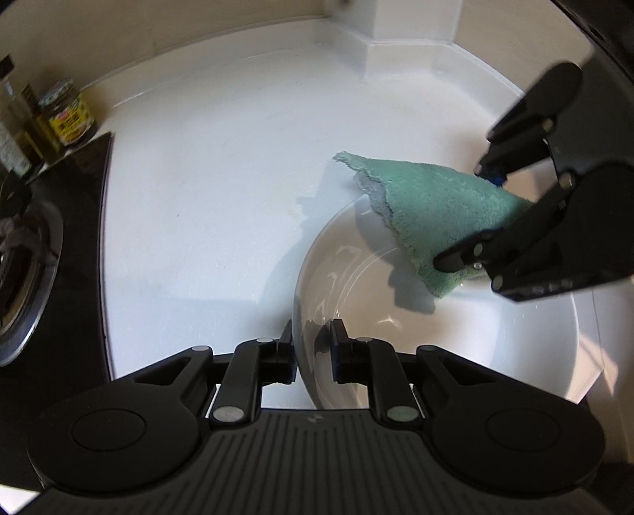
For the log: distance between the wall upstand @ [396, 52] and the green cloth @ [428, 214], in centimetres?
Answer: 31.3
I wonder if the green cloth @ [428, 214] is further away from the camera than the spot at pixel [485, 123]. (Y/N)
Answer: N
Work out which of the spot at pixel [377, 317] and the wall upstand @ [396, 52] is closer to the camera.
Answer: spot at pixel [377, 317]
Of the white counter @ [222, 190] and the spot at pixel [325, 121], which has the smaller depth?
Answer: white counter @ [222, 190]
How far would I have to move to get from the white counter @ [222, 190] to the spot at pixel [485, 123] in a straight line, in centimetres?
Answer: 29.5
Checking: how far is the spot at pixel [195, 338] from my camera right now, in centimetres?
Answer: 17.5
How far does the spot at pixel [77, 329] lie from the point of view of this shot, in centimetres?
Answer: 17.0
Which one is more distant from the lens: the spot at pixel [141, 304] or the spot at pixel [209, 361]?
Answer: spot at pixel [141, 304]
